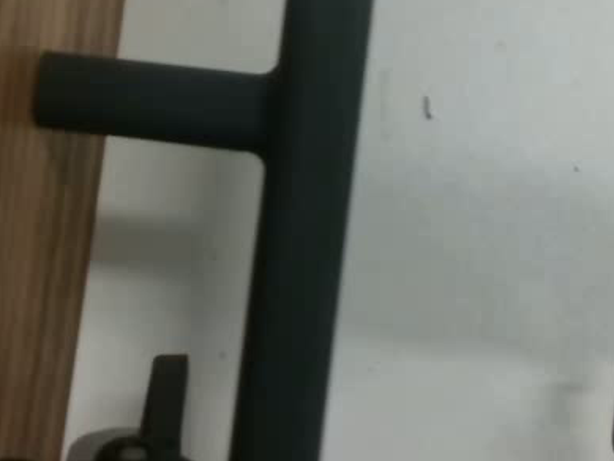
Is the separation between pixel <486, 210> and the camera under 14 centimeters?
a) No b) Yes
a
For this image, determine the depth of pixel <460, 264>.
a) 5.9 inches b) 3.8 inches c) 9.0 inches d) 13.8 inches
c
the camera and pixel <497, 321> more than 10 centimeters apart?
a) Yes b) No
a
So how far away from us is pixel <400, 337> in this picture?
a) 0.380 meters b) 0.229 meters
b
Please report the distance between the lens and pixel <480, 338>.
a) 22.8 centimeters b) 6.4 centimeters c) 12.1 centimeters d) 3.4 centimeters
a
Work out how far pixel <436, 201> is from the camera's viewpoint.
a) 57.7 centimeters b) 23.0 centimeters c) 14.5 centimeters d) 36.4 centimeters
b
